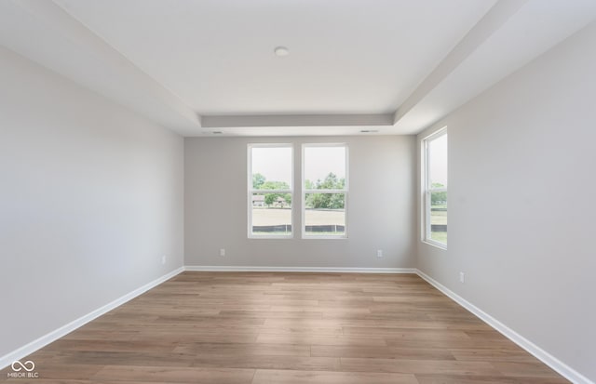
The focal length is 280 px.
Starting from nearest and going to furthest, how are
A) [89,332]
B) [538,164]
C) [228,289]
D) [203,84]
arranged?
[538,164]
[89,332]
[203,84]
[228,289]

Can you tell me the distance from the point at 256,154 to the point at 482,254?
12.3ft

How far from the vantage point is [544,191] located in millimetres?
2195

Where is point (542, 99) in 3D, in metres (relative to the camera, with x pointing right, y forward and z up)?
(1.91, 2.21, 0.72)

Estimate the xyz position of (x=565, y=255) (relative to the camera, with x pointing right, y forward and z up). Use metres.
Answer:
(1.90, 2.01, -0.45)

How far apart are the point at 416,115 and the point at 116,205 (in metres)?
3.91

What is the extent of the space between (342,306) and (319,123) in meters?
2.61

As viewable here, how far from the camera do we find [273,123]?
14.3 feet

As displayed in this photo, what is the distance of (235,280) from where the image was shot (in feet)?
14.6

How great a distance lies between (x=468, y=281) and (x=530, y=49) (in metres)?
2.40

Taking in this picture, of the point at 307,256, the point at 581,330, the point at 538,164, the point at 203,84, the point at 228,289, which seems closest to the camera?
the point at 581,330

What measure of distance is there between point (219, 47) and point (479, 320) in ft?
12.0

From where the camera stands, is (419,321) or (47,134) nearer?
(47,134)

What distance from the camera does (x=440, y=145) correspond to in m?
4.23

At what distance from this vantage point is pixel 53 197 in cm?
252

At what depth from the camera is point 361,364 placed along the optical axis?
217 centimetres

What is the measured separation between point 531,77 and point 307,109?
2526mm

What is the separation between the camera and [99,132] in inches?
120

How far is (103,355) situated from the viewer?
230cm

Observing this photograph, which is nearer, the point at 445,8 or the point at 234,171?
the point at 445,8

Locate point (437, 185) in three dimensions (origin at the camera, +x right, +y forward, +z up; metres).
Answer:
(2.10, 4.27, 0.10)

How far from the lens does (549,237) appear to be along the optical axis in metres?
2.15
